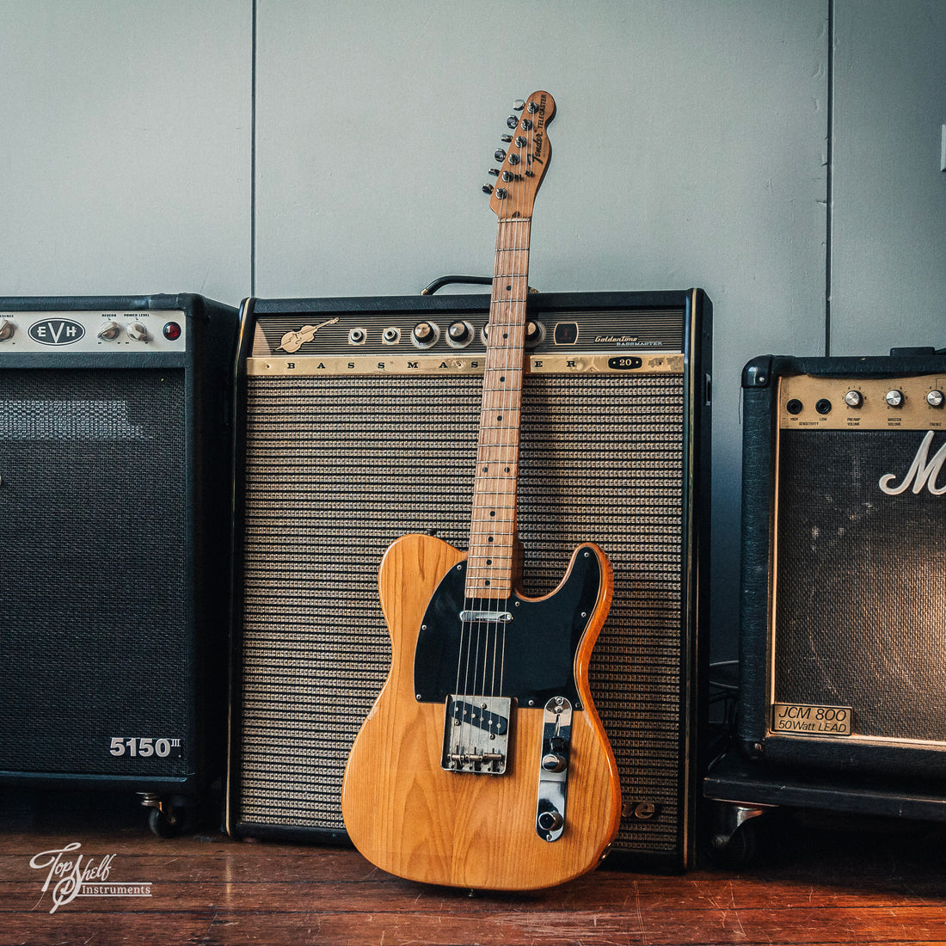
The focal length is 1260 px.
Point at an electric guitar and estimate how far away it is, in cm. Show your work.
Pixel: (489, 648)
Edges: (472, 887), (535, 92)
Apparent span = sqrt((535 - 472)^2 + (887 - 92)^2) = 797 px
Physical span ≈ 93.0 cm
Depth = focal length * physical span / apparent span = 1260 * 93.0 / 797 = 147.0 cm
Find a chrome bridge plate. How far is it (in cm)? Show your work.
Pixel: (476, 734)
Edges: (470, 771), (482, 697)
Apparent span = sqrt((482 - 470)^2 + (771 - 697)^2) = 75 px
Physical span ≈ 8.8 cm
Depth = focal length * physical span / apparent span = 1260 * 8.8 / 75 = 147.8 cm
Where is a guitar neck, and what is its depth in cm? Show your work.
Pixel: (500, 418)
Edges: (488, 597), (517, 217)
Apparent span = sqrt((517 - 488)^2 + (597 - 217)^2) = 381 px
Physical span ≈ 47.0 cm
Depth = focal length * physical span / apparent span = 1260 * 47.0 / 381 = 155.4 cm
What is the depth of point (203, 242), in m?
2.00
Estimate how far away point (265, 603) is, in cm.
164.6
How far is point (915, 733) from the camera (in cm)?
146.6
